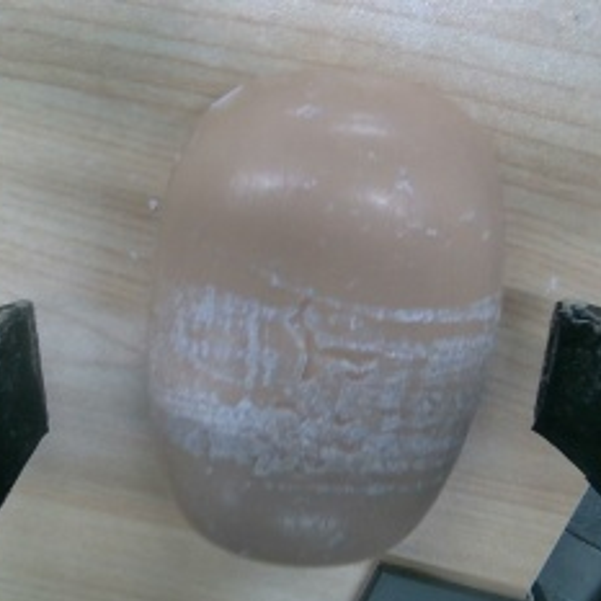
Would you say the soap bar is wider than 2.6 cm?
yes
How long is the soap bar at its longest point, in centimetres? No need to be exact.
approx. 7 cm
